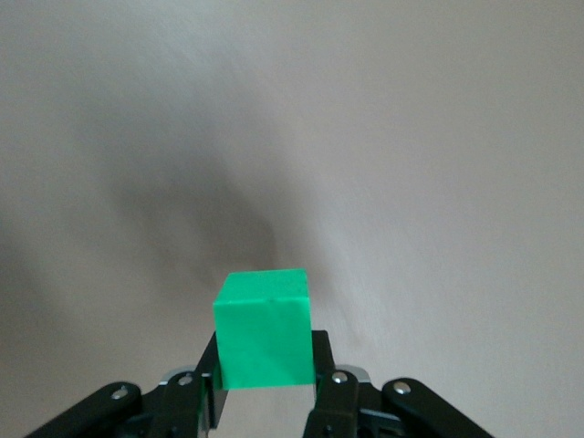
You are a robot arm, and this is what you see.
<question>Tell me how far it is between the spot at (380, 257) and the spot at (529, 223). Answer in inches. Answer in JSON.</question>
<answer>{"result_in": 3.9}</answer>
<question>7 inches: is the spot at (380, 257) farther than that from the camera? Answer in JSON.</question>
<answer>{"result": true}</answer>
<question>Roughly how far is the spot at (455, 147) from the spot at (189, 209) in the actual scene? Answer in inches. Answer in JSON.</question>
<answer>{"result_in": 6.7}</answer>
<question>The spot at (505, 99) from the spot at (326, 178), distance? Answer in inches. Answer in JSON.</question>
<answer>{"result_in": 5.0}</answer>
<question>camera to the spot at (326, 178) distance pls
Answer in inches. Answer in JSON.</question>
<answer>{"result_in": 8.6}</answer>
